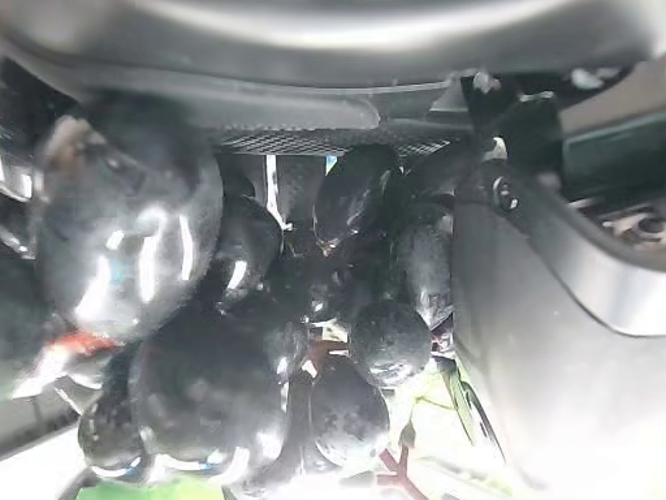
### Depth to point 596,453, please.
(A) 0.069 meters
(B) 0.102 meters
(A) 0.069 meters

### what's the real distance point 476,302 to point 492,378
0.016 meters

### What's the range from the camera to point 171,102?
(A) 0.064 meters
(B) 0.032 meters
(A) 0.064 meters

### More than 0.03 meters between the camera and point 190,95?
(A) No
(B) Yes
(B) Yes

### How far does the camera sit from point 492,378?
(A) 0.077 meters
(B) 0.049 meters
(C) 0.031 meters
(A) 0.077 meters

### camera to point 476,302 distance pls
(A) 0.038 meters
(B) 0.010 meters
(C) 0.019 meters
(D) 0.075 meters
(D) 0.075 meters

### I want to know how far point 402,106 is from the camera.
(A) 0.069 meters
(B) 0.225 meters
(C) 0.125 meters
(A) 0.069 meters

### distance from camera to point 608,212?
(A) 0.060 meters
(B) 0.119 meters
(A) 0.060 meters

